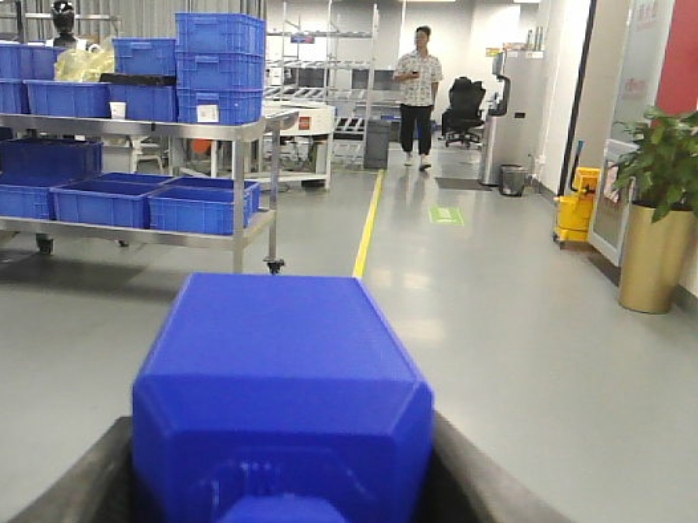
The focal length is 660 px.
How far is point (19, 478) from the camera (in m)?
1.83
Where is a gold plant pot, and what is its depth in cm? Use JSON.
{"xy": [654, 246], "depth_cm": 328.1}
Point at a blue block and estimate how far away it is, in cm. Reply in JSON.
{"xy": [278, 388], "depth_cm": 10.1}
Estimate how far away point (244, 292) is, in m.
0.14
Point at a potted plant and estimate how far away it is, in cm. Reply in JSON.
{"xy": [661, 171], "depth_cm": 316.4}
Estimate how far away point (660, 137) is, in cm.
312.6
